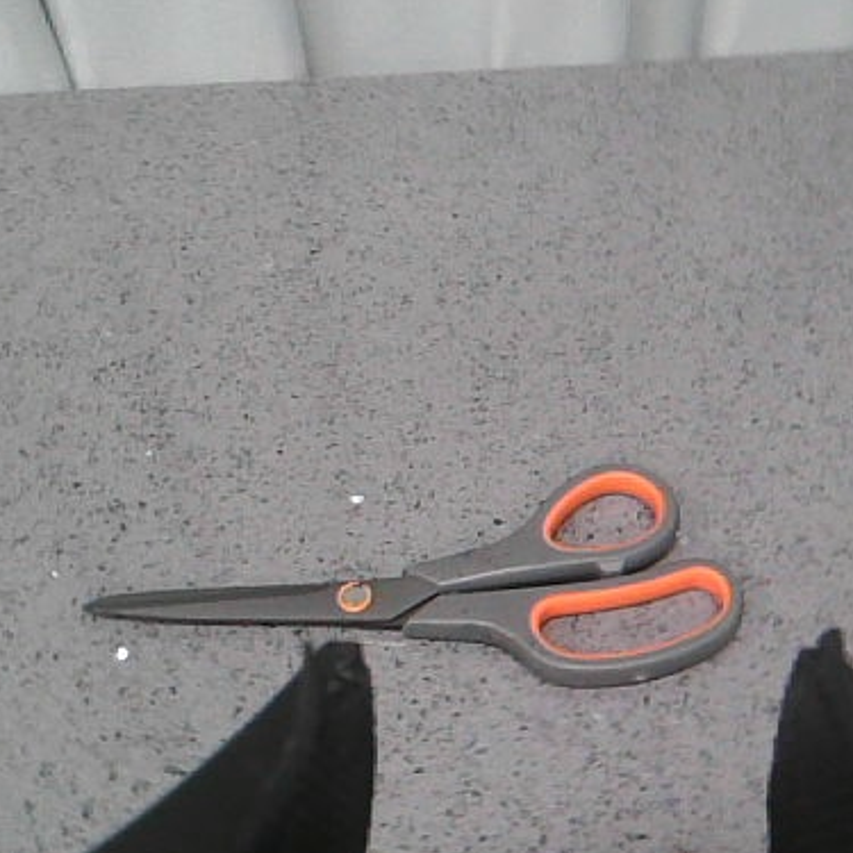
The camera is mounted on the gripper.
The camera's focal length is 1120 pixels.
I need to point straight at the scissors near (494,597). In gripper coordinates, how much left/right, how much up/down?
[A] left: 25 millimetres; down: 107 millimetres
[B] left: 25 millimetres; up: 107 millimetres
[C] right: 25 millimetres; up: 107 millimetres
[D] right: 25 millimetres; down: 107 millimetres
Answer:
[A]
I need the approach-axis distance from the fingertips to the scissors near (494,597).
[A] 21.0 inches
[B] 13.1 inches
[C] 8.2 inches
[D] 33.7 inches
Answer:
[C]
